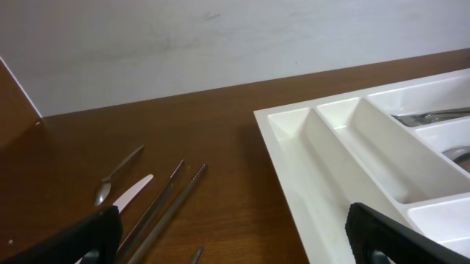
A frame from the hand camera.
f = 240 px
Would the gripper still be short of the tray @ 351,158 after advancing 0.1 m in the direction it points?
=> yes
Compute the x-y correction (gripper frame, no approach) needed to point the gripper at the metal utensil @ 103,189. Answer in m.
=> left: 0.20, down: 0.16
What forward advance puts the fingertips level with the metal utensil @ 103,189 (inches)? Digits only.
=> 8
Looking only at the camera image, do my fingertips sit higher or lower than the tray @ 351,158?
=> lower
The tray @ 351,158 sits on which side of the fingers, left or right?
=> right
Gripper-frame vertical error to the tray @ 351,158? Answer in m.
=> down: 0.08
